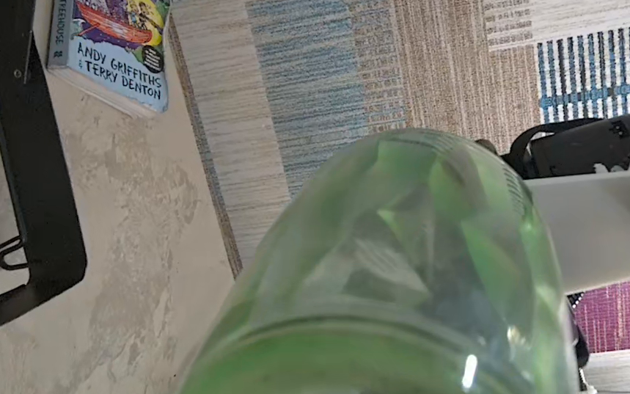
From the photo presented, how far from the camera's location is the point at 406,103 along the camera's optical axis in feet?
2.325

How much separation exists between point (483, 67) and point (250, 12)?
0.343m

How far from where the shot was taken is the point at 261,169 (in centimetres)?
80.6

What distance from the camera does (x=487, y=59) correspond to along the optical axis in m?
0.656

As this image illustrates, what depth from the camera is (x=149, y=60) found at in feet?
2.037

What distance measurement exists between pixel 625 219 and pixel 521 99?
0.531 metres

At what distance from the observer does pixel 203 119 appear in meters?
0.803

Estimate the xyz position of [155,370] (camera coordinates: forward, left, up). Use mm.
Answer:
(617, 168, -180)

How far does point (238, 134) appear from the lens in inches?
31.34

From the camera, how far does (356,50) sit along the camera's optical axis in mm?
705

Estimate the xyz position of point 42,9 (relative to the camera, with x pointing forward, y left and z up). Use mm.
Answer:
(514, 244, 165)

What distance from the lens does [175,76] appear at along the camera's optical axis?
2.387ft

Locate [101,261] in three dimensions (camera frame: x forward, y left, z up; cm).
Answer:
(56.0, 20.5, -5.9)

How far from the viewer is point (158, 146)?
0.672 m

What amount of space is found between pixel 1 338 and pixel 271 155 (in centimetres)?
41.7

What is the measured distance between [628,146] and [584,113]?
18.60 inches
